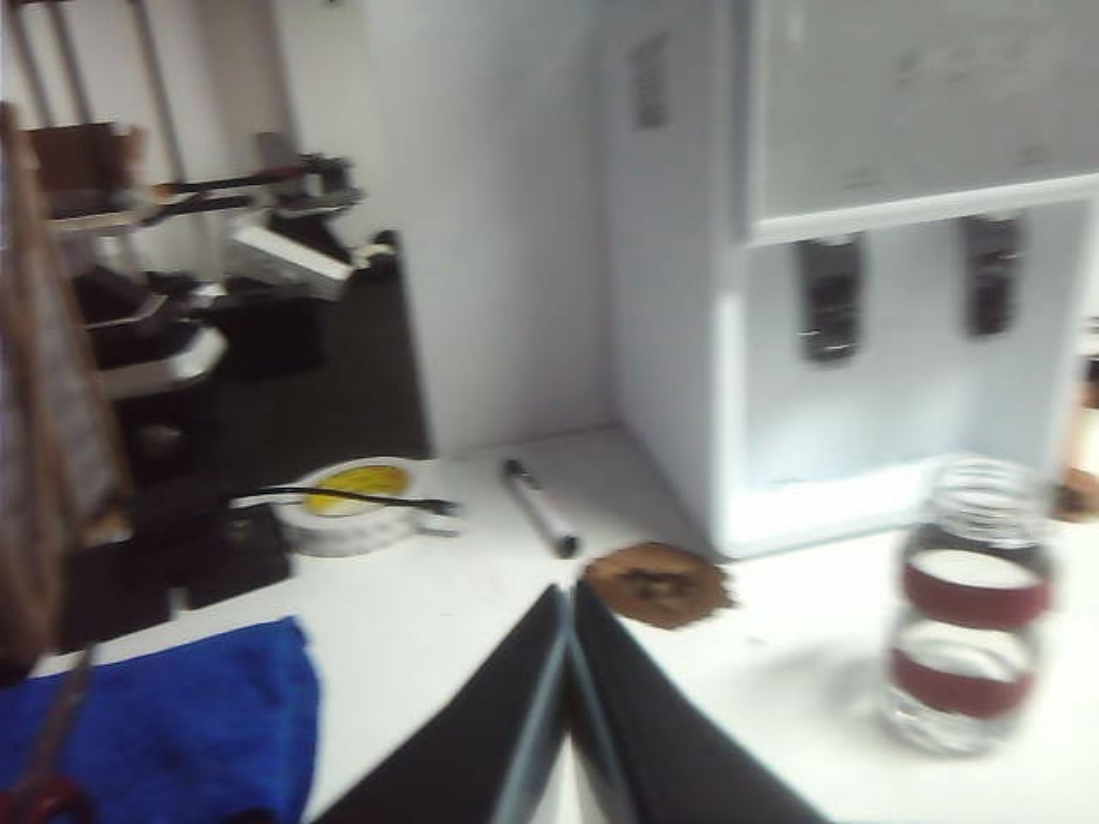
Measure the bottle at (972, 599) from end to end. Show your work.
Real size ≈ 14.3 cm
Opposite edges: (950, 752), (993, 461)
Size in pixels = √((993 - 950)² + (752 - 461)²) = 294 px
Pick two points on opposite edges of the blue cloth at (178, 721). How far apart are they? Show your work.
Real size ≈ 14.1 cm
Opposite edges: (78, 721), (316, 721)
Size in pixels = 316 - 78 = 238 px
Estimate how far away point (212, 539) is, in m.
0.61
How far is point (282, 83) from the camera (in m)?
3.15
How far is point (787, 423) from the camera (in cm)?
55.5
